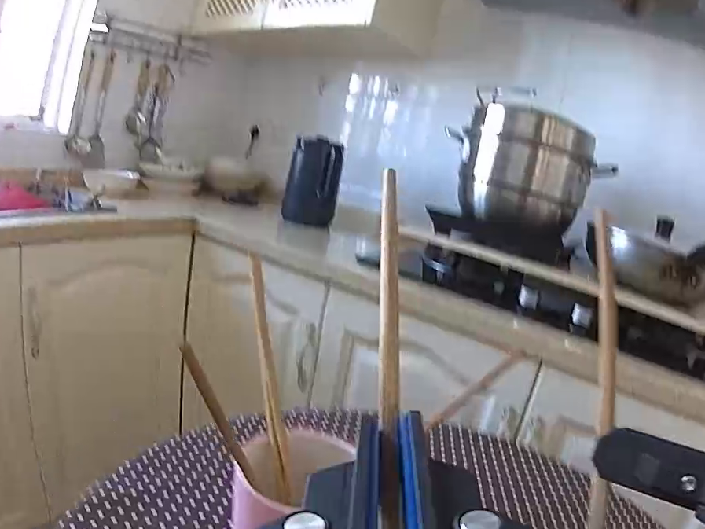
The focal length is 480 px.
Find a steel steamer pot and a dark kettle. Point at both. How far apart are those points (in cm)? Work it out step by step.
Steel steamer pot: pixel (526, 167), depth ≈ 87.6 cm
Dark kettle: pixel (311, 180), depth ≈ 118.5 cm
Offset in the image plane ≈ 45.8 cm
Depth offset = 118.5 − 87.6 = 30.9 cm
Total distance = √(offset in the image plane² + depth offset²) = √(45.8² + 30.9²) = 55.2 cm
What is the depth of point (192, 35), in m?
1.368
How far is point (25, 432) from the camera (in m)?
0.775
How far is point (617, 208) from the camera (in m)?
1.112
